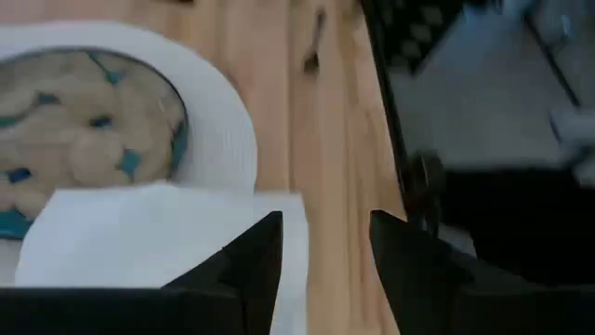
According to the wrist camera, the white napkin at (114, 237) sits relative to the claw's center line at 4 in down.
